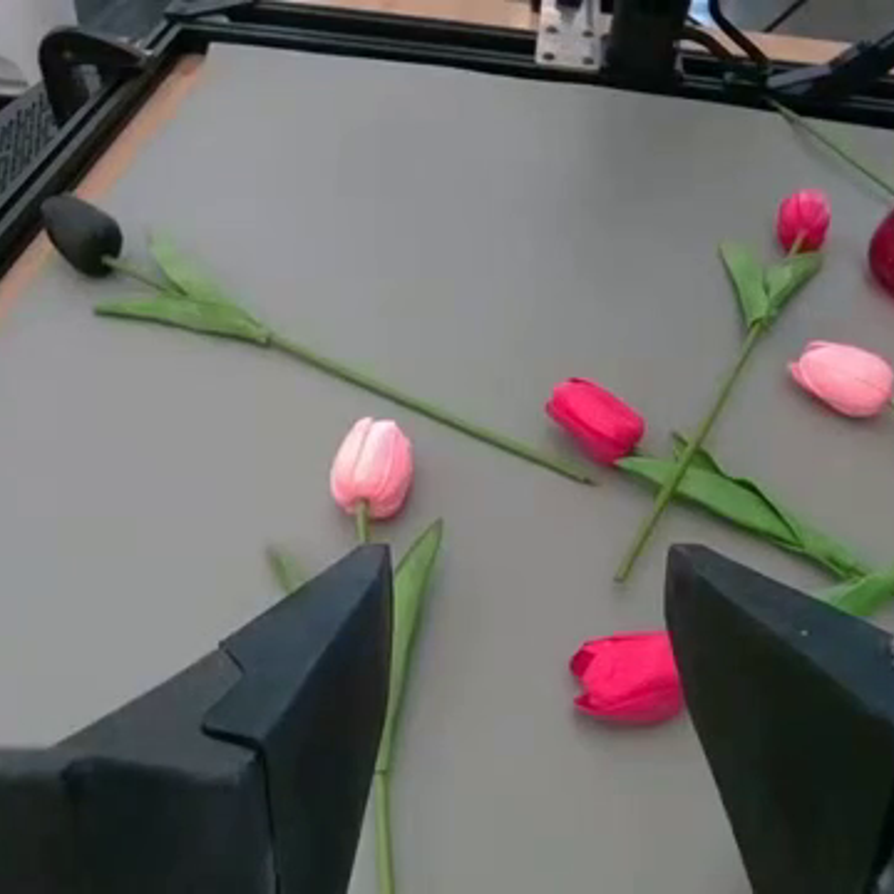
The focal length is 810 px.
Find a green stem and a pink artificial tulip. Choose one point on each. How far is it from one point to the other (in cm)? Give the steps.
Green stem: pixel (281, 343), depth ≈ 41.7 cm
Pink artificial tulip: pixel (843, 373), depth ≈ 39.9 cm
Gap in the image plane ≈ 28.3 cm
Depth gap = 41.7 - 39.9 = 1.8 cm
Total distance = √(gap in the image plane² + depth gap²) = √(28.3² + 1.8²) = 28.4 cm
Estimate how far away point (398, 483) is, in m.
0.343
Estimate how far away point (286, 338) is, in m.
0.423
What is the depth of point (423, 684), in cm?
30.3
